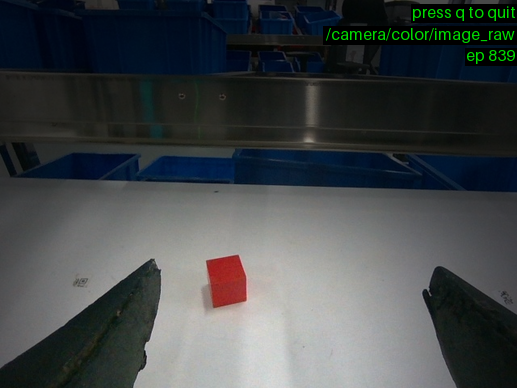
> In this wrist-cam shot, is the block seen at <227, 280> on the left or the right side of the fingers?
I'm going with left.
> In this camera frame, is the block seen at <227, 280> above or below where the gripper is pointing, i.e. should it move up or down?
Down in the wrist-cam view.
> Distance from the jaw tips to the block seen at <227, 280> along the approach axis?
Still 15.9 centimeters.
